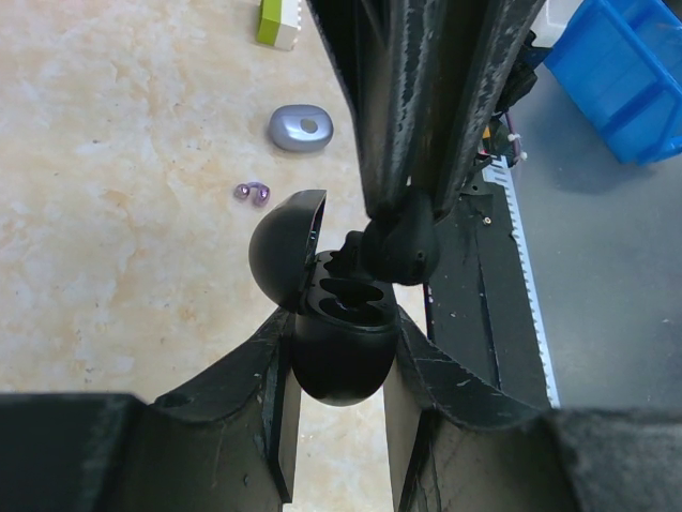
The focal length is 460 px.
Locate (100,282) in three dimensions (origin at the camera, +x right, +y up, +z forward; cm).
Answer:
(-17.7, -1.9, 33.8)

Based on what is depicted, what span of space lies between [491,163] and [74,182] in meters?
0.438

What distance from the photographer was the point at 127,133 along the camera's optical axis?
0.402 meters

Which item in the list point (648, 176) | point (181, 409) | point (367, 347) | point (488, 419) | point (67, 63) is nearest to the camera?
point (488, 419)

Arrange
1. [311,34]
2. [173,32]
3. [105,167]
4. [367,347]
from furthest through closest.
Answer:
[311,34] → [173,32] → [105,167] → [367,347]

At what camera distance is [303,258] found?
0.343 feet

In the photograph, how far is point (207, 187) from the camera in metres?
0.405

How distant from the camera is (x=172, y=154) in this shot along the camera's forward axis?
16.06 inches

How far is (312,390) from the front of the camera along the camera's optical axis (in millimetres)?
102

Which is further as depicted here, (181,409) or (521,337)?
(521,337)

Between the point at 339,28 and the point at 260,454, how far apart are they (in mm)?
95

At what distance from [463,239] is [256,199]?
0.215 m

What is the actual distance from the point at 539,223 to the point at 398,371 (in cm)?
49.1

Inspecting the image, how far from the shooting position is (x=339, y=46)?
11.1 centimetres

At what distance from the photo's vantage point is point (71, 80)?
0.405 m

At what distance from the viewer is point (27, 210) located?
34.2cm

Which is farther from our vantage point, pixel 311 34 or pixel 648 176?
pixel 648 176

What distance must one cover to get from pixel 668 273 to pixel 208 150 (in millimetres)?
567

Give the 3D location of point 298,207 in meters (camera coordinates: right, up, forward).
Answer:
(-0.011, 0.012, 0.116)

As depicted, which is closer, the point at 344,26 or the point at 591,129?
the point at 344,26

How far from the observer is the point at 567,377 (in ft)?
1.465

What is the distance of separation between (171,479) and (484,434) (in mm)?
31

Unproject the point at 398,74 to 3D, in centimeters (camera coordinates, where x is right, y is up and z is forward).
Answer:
(1.1, 3.4, 8.5)
